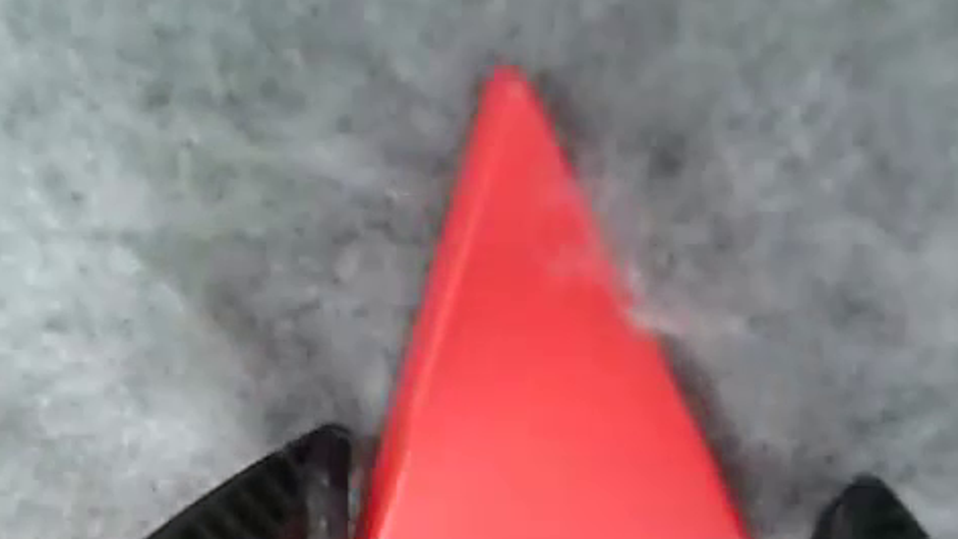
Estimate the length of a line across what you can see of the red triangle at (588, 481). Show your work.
Actual size ≈ 4.5 cm
Opposite edges: (387, 423), (738, 525)
Size in pixels = √((738 - 387)² + (525 - 423)²) = 366 px
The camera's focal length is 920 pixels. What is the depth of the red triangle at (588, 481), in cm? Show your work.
Distance from the camera = focal length · actual size / size in pixels = 920 · 4.5 / 366 = 11.3 cm
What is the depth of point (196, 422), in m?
0.12
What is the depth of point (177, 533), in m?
0.10
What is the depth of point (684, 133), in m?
0.09
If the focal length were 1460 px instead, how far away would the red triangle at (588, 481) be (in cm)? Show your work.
Distance from the camera = focal length · actual size / size in pixels = 1460 · 4.5 / 366 = 18.0 cm
